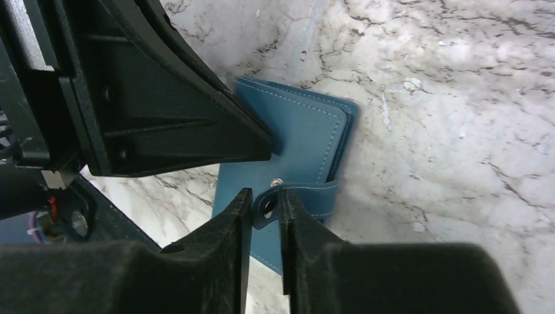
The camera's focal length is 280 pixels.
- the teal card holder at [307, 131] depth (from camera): 15.2cm
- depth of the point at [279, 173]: 16.5cm
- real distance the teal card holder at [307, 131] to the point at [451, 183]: 7.5cm
